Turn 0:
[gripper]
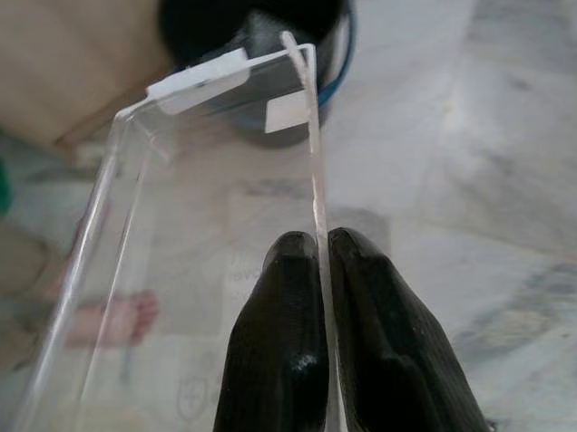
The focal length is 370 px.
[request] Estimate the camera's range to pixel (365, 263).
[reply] 72 mm
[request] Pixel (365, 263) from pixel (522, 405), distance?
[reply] 676 mm
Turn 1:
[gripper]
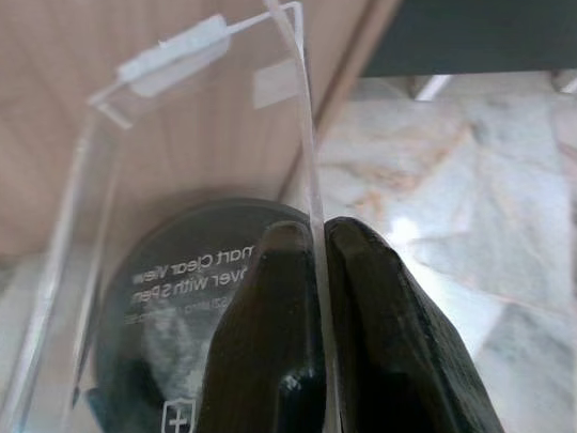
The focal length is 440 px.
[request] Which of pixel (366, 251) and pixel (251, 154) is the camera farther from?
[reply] pixel (251, 154)
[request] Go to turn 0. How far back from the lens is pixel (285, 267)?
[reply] 73 mm
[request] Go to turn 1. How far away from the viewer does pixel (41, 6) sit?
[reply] 226 mm
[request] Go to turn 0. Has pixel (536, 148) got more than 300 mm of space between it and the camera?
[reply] yes
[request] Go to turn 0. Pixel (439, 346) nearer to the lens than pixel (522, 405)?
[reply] yes
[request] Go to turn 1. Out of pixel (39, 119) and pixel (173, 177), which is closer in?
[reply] pixel (39, 119)
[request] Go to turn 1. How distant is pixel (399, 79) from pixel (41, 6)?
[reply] 818 mm
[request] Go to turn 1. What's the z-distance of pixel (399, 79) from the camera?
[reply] 929 mm
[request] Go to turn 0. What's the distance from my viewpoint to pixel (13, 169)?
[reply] 865 mm
